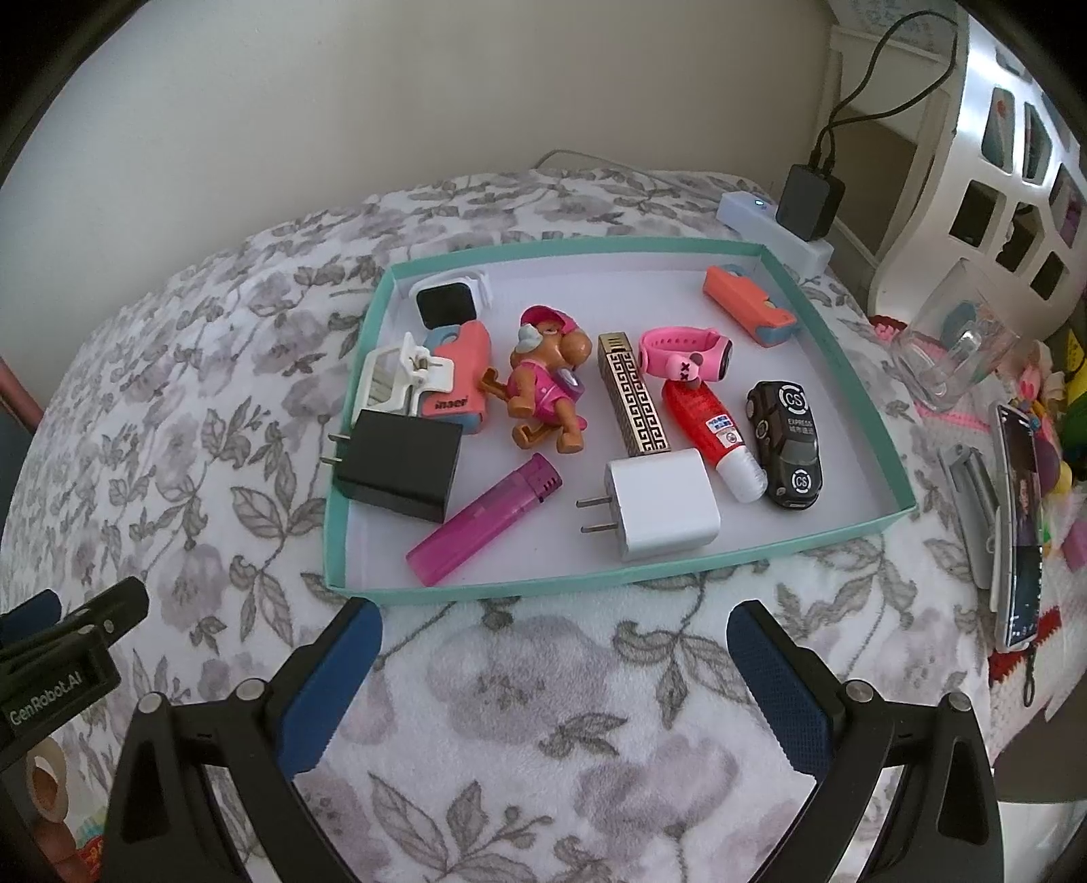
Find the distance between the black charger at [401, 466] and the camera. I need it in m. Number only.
0.172

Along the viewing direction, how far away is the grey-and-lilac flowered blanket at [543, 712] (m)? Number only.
0.155

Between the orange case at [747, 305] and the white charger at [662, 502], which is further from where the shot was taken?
orange case

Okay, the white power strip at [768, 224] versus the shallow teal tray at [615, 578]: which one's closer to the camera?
shallow teal tray

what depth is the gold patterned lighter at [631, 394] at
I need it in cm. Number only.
20.0

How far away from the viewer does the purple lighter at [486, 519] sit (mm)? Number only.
185

